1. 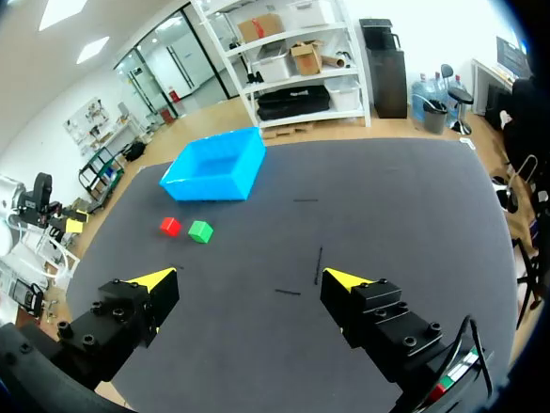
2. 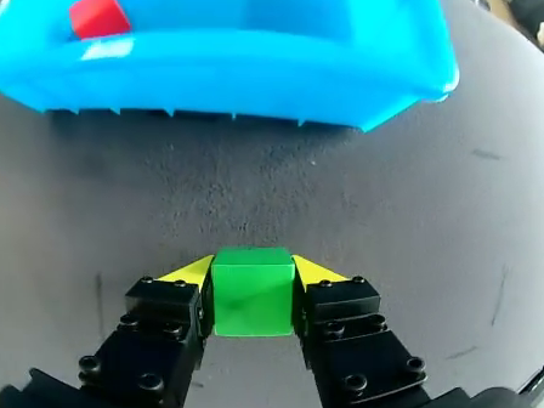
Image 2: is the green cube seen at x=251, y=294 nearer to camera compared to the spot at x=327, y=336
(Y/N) N
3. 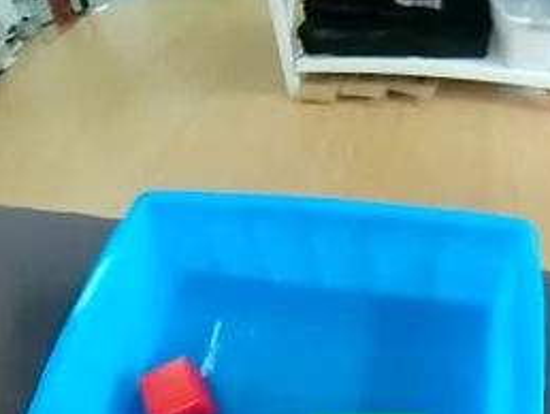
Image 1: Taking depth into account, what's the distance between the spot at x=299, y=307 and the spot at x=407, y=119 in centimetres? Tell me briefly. approx 204.8 cm
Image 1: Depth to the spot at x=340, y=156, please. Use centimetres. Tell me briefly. Around 39.5 cm.
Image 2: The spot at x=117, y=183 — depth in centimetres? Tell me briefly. About 12.6 cm from the camera.
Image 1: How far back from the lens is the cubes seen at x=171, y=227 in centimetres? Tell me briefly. Approximately 38.7 cm.
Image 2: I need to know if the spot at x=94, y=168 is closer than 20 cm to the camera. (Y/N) Y
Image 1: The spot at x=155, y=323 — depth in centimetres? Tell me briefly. About 6.9 cm from the camera.
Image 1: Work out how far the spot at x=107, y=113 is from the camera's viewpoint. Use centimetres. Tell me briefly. The camera is 300.5 cm from the spot at x=107, y=113.
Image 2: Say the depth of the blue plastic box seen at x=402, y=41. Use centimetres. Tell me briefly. Close to 7.8 cm.
